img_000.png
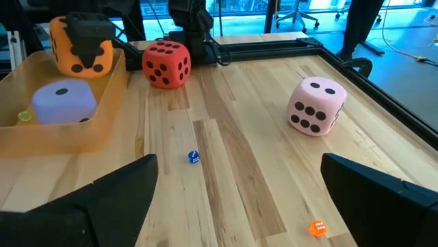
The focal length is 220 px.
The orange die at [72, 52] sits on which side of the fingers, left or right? left
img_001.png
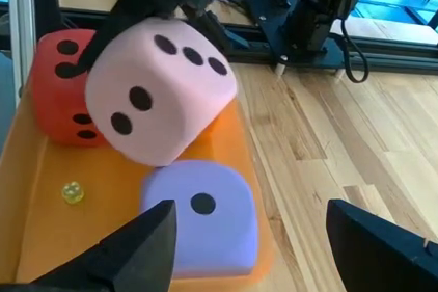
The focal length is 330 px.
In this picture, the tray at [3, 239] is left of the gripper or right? left
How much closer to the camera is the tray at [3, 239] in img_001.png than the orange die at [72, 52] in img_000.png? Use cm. 11.5
